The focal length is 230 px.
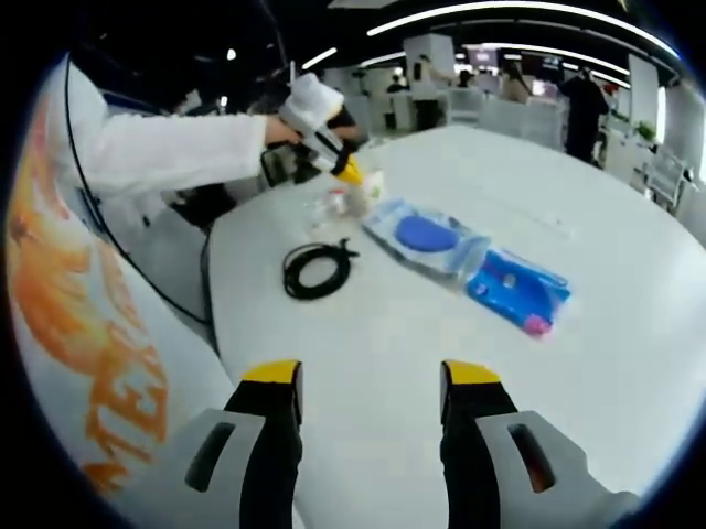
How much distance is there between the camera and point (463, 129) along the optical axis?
0.915m

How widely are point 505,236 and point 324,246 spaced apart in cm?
31.2

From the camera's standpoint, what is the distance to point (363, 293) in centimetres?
31.9

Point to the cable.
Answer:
[317, 268]

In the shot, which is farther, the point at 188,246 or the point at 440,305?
the point at 188,246

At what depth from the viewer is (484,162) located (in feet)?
1.930

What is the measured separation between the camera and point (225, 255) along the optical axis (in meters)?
0.467

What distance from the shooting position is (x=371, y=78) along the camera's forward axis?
3.707 m

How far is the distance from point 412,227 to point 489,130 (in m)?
0.950

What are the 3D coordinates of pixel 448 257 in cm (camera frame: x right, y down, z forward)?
(11.8, -0.1, 32.3)

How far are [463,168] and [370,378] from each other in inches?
22.73

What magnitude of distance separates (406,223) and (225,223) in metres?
0.531

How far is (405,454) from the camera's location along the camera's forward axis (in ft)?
0.521

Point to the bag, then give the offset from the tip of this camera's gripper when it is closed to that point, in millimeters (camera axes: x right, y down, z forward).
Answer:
(470, 260), offset (126, -52, 159)

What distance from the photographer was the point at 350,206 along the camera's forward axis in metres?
0.465

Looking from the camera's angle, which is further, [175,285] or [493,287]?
[175,285]

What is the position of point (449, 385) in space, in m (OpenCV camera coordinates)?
(0.034, 0.052, 0.080)

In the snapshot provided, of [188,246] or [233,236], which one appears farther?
[233,236]

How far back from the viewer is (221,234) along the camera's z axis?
0.553 m
